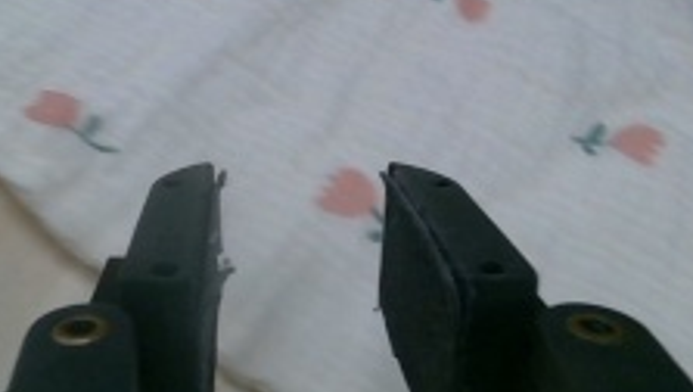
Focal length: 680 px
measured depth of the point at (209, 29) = 20.5 cm
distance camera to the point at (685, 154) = 23.2 cm
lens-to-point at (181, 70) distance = 19.4 cm
